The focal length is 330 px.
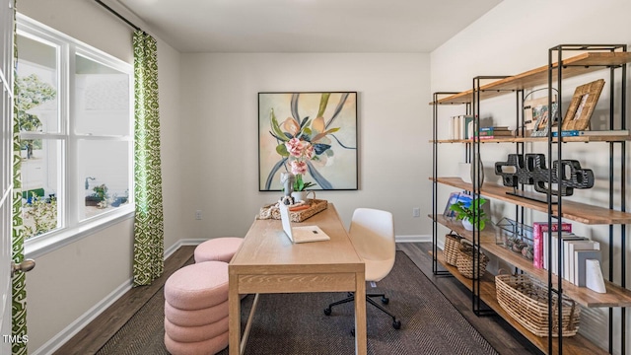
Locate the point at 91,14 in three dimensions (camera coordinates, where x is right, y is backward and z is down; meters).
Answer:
(-1.75, -2.54, -1.27)

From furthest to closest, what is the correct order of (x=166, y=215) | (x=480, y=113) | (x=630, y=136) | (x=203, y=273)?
(x=166, y=215)
(x=480, y=113)
(x=203, y=273)
(x=630, y=136)

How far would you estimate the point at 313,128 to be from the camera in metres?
4.36

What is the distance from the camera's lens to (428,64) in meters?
4.40

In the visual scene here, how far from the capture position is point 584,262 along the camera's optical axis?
5.92 ft

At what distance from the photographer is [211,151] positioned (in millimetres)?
4379

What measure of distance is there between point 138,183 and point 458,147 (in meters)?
3.39

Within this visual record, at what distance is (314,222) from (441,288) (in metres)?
1.52

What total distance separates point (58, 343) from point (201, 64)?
3.38 metres

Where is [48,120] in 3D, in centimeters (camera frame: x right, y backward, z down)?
(-184, -225, -39)

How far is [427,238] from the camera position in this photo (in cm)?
453

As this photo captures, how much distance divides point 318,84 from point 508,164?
2655mm

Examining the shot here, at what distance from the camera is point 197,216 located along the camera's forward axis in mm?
4434

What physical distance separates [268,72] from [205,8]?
1.46m

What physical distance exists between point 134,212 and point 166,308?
1417mm

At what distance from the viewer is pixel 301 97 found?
4.34 meters

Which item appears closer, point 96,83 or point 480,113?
point 96,83

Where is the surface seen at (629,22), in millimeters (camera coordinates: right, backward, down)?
(1729, -1793, -855)

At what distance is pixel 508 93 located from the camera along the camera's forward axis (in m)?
2.82

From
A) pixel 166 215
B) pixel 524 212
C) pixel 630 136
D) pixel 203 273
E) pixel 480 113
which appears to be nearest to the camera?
pixel 630 136

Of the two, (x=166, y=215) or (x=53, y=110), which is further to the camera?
(x=166, y=215)

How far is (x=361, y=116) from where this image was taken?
14.5 feet
